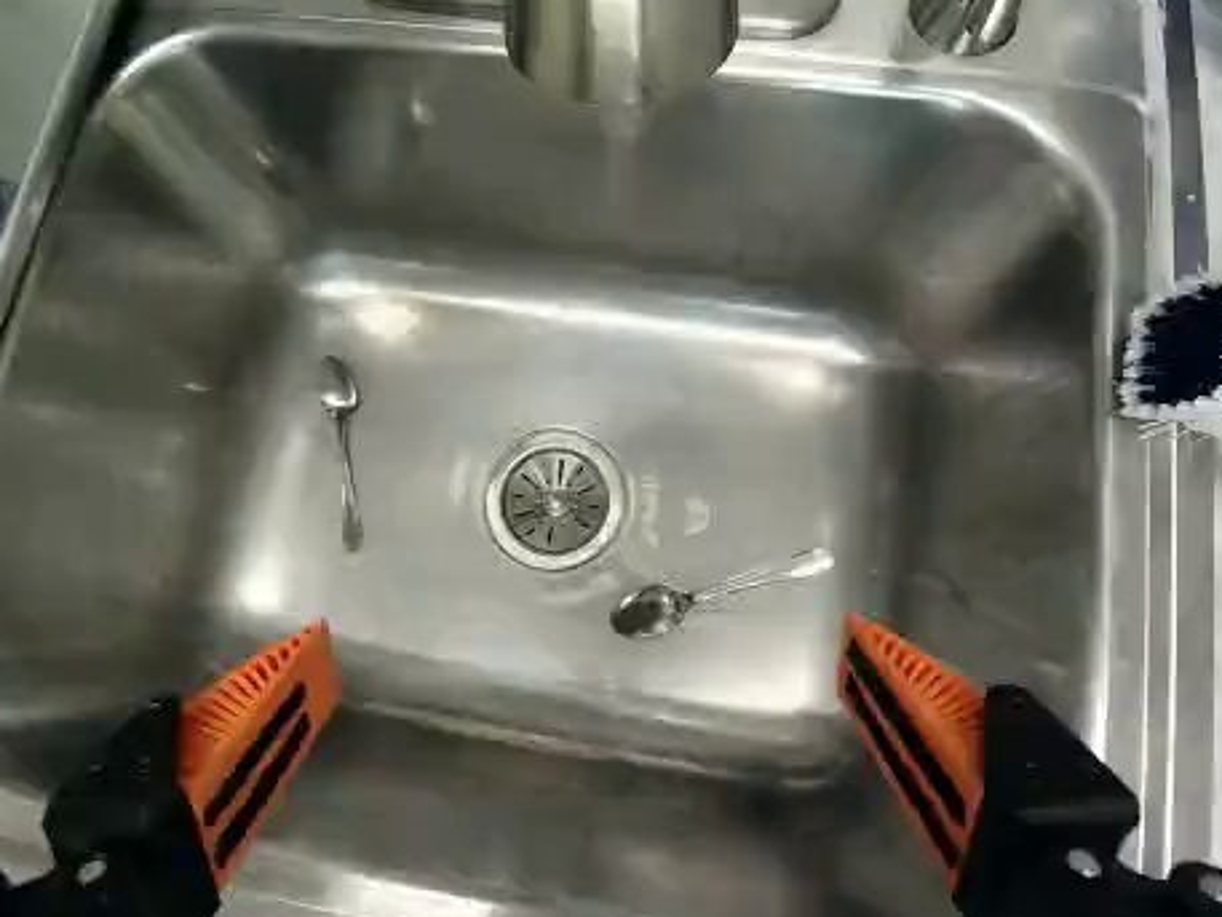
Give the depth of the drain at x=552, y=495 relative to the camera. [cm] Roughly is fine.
52 centimetres

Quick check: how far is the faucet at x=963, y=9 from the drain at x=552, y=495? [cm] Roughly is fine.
38 centimetres

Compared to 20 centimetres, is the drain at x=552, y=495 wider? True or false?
false

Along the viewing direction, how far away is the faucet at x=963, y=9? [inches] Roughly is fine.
12 inches

